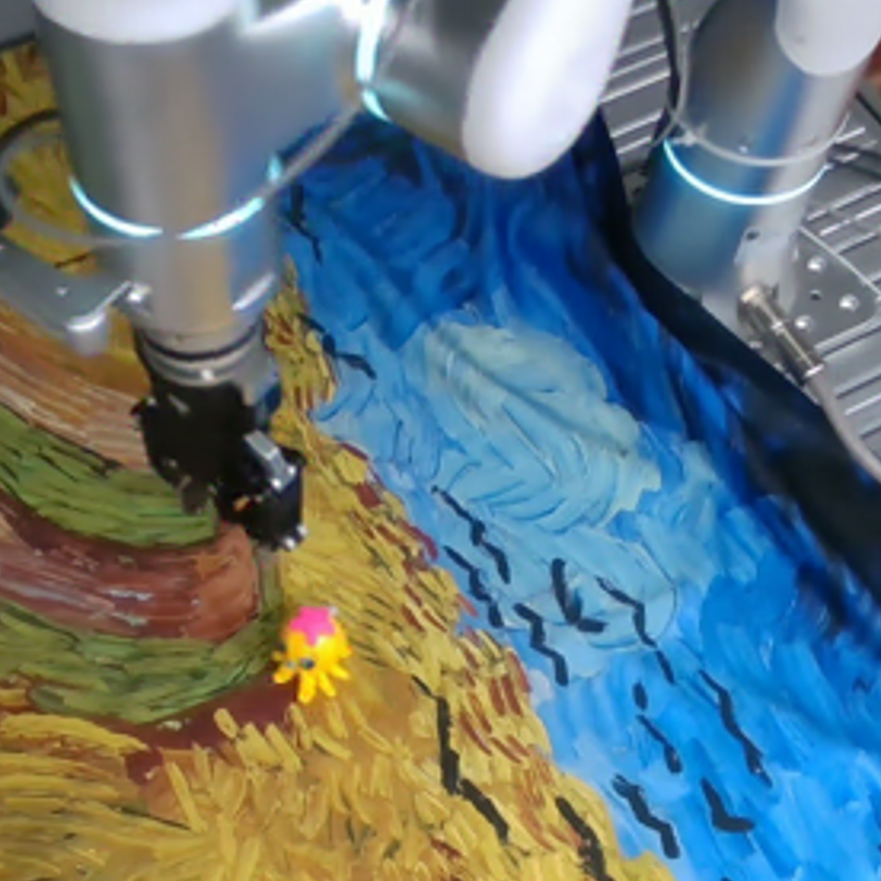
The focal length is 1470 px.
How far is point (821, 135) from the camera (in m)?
1.04
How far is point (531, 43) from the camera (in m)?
0.63
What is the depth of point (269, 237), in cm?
73.8
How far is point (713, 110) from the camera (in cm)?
102.5
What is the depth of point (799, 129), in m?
1.02
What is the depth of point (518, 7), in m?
0.63
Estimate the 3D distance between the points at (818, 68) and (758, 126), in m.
0.06
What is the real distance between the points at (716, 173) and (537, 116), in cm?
45.7
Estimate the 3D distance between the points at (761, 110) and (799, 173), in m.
0.08
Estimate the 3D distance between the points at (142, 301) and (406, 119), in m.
0.16
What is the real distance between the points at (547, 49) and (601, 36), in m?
0.04
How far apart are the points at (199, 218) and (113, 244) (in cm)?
5.5
